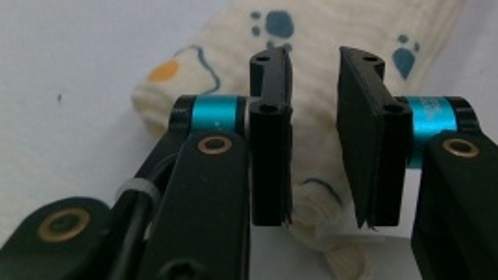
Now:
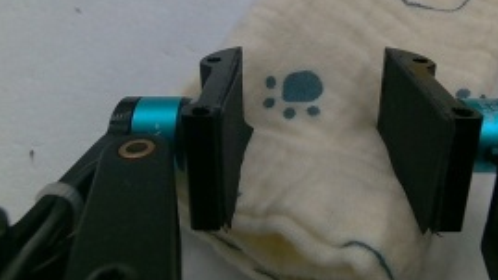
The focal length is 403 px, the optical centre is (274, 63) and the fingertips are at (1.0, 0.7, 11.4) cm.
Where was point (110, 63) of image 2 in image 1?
[126, 34]
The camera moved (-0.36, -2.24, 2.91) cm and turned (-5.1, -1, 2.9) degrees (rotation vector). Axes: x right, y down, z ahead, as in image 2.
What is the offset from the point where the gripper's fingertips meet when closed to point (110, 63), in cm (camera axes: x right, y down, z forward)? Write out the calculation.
Match in image 1: (126, 34)
Lens distortion: small
Without the rotation = (126, 34) rotated by (5.1, 1, -2.9) degrees = (130, 5)
Shift in y = 5 − 63 = -58 px
Pixels from centre = 5 − 63 = -58 px
Depth = (focal length × move down − pixels from centre × move ahead) / shift = (403 × (-2.24) − (-58) × 2.91) / (-58) = (-902.72 − (-168.78)) / (-58) = -733.94 / (-58) = 12.7 cm
Right of the camera = (x − centre x) × depth / focal length = (110 − 274) × 12.7 / 403 = -5.2 cm
Down from the camera = (y − centre y) × depth / focal length = (63 − 63) × 12.7 / 403 = 0.0 cm
Offset = (right, down, depth) − fingertips = (-5.2, 0.0, 12.7) − (1.0, 0.7, 11.4) = (-6.2, -0.7, 1.3) cm
Would closing now pinch that exact spot? no
